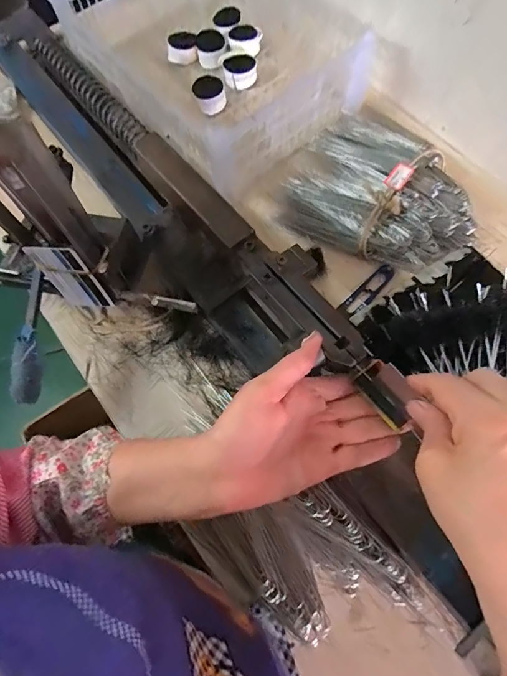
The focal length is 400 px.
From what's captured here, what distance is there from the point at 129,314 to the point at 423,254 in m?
0.378

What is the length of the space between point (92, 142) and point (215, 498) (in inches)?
31.22

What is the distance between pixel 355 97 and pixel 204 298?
374mm

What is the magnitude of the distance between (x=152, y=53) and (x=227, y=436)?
69.3 centimetres

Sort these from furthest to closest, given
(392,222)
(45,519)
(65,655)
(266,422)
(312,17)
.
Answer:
(312,17), (392,222), (45,519), (266,422), (65,655)

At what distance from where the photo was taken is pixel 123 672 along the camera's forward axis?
0.178 metres

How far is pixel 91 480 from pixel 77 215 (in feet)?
0.745

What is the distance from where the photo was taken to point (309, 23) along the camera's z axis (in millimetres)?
596

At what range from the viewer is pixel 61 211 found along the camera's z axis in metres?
0.342

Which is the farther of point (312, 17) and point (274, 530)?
point (312, 17)

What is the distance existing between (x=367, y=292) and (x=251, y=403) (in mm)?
292

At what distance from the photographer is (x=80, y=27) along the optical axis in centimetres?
61.1

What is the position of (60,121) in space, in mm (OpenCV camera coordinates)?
(-368, -414, 755)

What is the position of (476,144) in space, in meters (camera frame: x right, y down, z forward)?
(0.305, -0.266, 0.542)

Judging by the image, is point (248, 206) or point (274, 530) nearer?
point (274, 530)

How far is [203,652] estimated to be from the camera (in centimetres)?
23.7

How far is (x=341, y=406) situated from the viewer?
30.0 cm

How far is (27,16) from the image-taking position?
0.635 metres

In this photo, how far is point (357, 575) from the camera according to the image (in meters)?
0.390

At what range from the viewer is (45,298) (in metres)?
0.518

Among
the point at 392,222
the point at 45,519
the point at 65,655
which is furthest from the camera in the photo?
the point at 392,222

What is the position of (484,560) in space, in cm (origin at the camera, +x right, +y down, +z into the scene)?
(11.3, 10.9, 19.4)

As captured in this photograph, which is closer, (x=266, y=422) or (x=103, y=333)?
(x=266, y=422)
